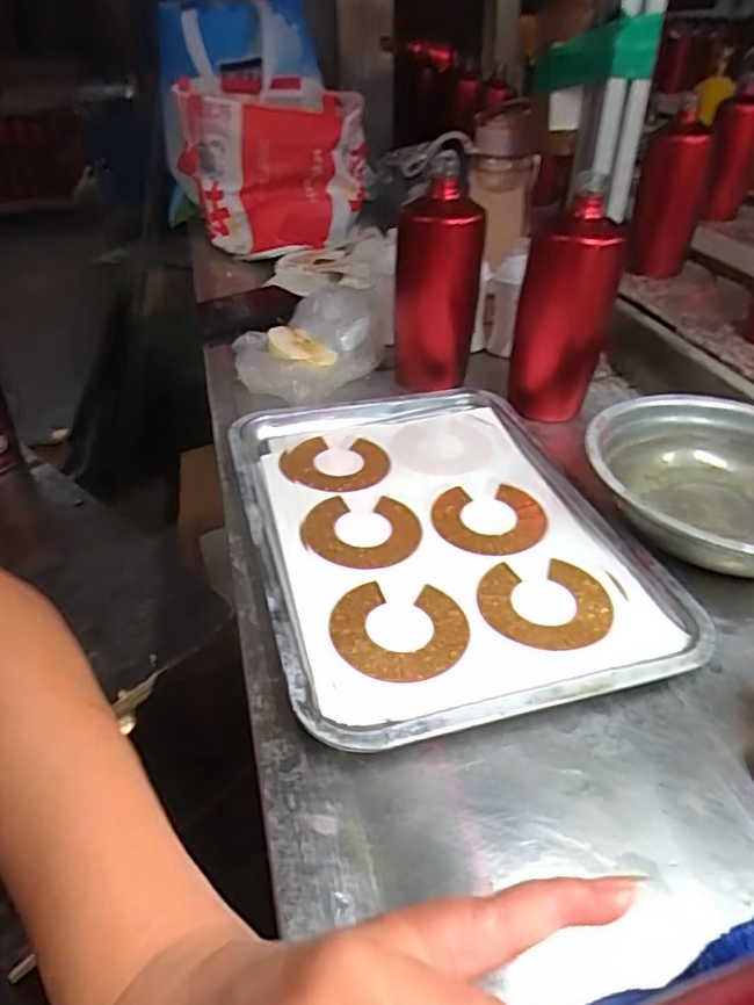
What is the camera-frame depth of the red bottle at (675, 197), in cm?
83.5
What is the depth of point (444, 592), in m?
0.467
